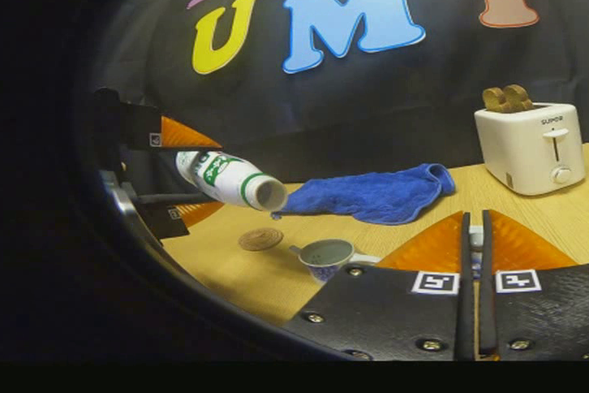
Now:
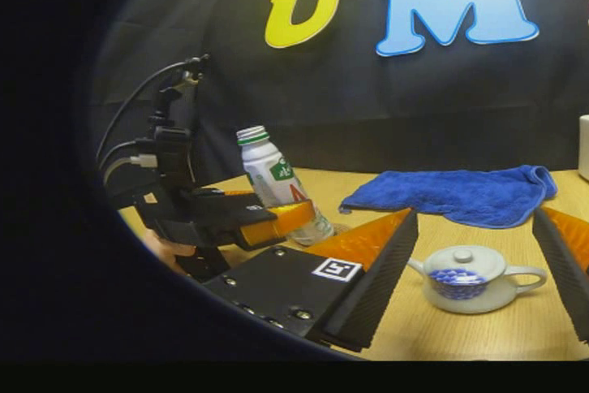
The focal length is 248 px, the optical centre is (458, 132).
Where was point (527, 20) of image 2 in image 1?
[414, 24]
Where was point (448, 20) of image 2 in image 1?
[342, 32]
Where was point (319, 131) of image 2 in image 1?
[252, 150]
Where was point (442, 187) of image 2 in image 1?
[351, 190]
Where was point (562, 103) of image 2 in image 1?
[460, 100]
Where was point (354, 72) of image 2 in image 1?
[268, 91]
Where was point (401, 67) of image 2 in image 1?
[306, 82]
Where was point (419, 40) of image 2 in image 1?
[318, 54]
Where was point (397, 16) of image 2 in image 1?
[298, 33]
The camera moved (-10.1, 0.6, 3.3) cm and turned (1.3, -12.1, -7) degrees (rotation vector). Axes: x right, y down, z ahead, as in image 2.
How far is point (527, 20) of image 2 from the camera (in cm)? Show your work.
Match in image 1: (414, 24)
Lens distortion: too large to triangulate
Depth by eye ≈ 43.8 cm
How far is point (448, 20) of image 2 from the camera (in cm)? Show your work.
Match in image 1: (342, 32)
Lens distortion: too large to triangulate
Depth by eye ≈ 45.4 cm
